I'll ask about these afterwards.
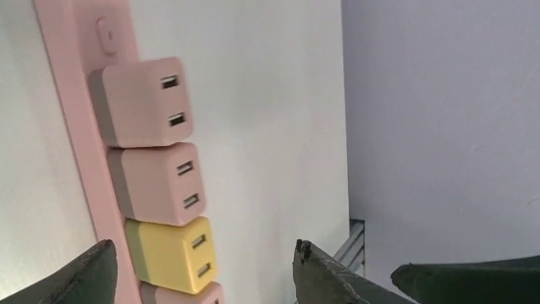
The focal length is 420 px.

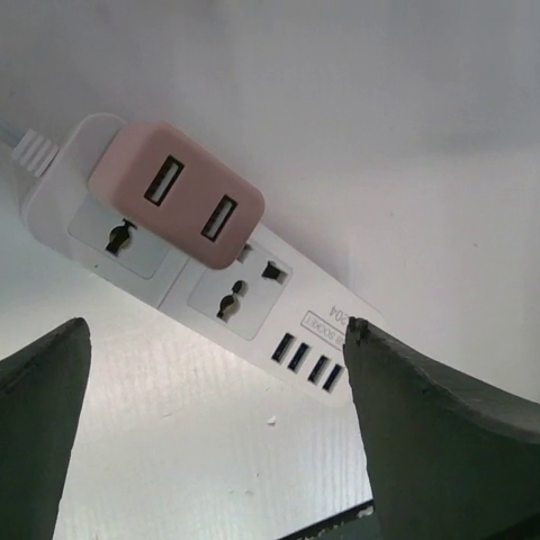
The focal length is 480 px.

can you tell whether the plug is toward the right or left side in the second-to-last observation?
Left.

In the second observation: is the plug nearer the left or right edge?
Left.

